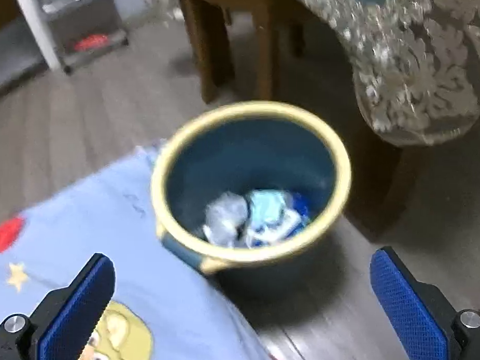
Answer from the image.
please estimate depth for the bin 49.0 centimetres
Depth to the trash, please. 55.3 centimetres
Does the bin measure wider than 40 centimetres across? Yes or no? no
